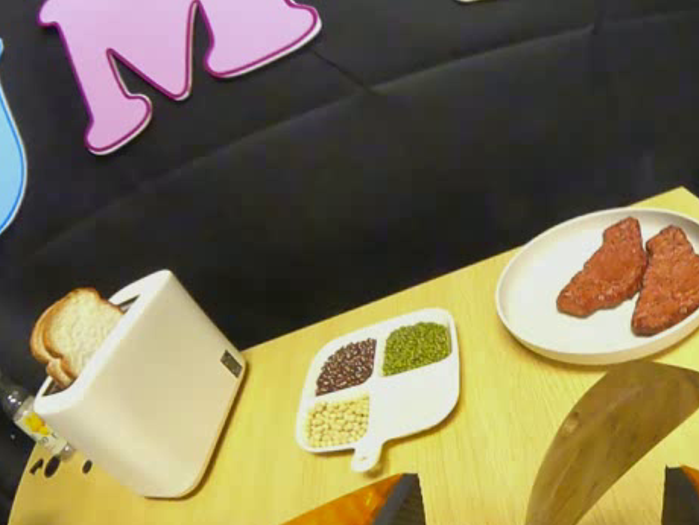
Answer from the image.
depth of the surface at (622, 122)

550 mm, roughly.

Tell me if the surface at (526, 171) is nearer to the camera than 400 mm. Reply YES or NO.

NO

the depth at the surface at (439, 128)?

Estimated at 570 mm.

